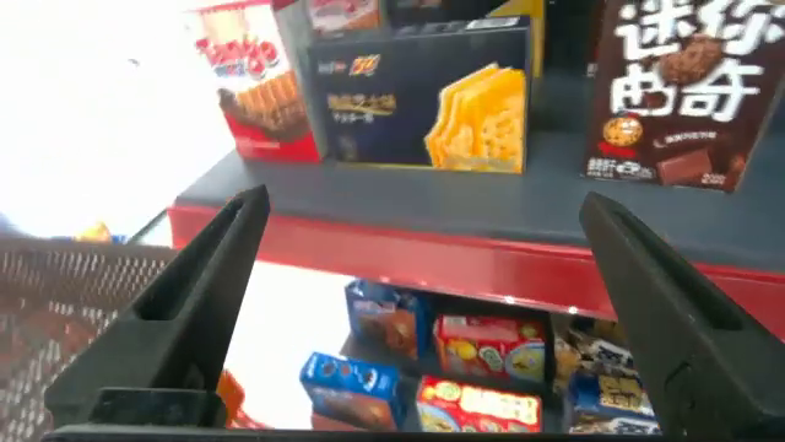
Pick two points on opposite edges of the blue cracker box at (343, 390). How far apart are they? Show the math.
Physical size ~ 15.1 cm
Endpoints: (302, 383), (402, 402)
Apparent size = sqrt((402 - 302)**2 + (402 - 383)**2) = 102 px
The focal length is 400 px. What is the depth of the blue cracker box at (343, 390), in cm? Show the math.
Distance from the camera = focal length * physical size / apparent size = 400 * 15.1 / 102 = 59.2 cm
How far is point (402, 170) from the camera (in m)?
0.34
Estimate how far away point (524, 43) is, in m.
0.25
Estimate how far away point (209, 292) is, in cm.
8.8
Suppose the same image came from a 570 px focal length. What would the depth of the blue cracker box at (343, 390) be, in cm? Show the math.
Distance from the camera = focal length * physical size / apparent size = 570 * 15.1 / 102 = 84.4 cm
